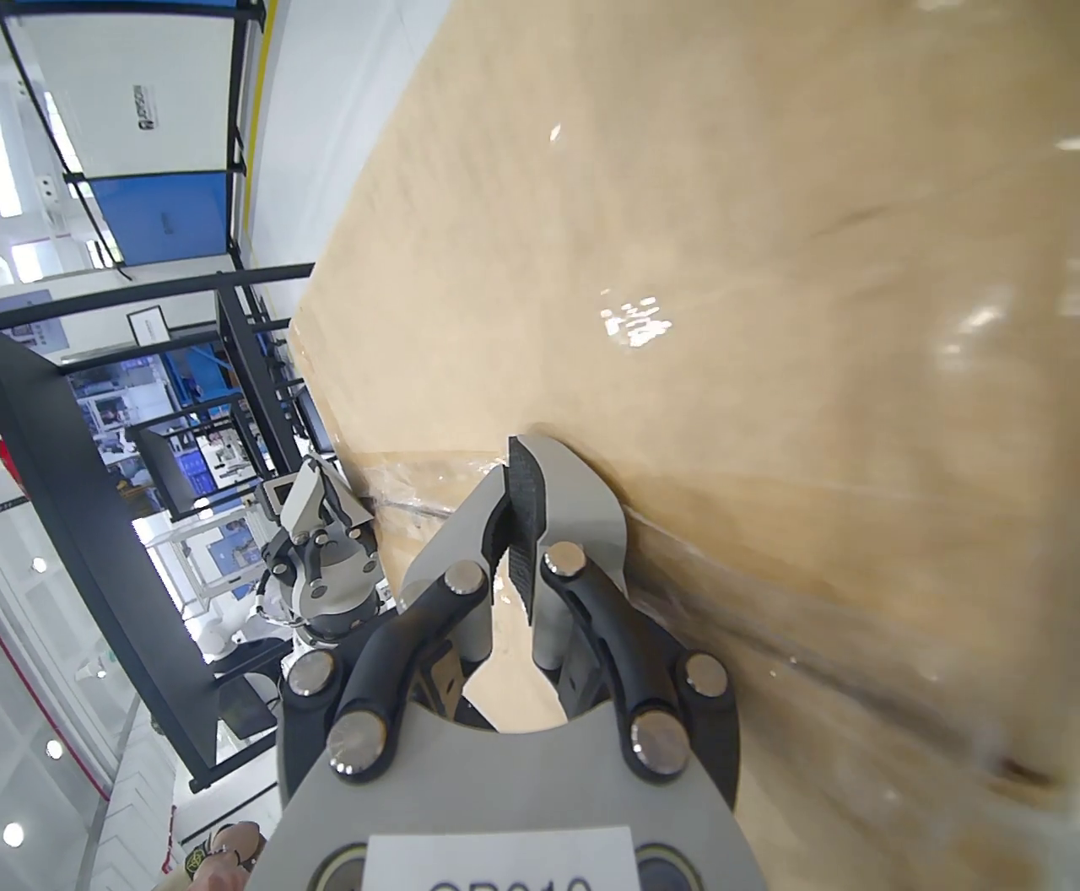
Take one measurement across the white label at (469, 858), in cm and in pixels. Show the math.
True span ≈ 3.4 cm
Edges: (366, 858), (634, 858)
Span in the image = 634 - 366 = 268 px
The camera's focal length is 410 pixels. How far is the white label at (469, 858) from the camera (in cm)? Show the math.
Distance = focal length * true span / span in the image = 410 * 3.4 / 268 = 5.2 cm
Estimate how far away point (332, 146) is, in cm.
152.1
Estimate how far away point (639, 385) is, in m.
0.098
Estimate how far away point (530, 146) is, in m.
0.097
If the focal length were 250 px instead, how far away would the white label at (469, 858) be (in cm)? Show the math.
Distance = focal length * true span / span in the image = 250 * 3.4 / 268 = 3.2 cm
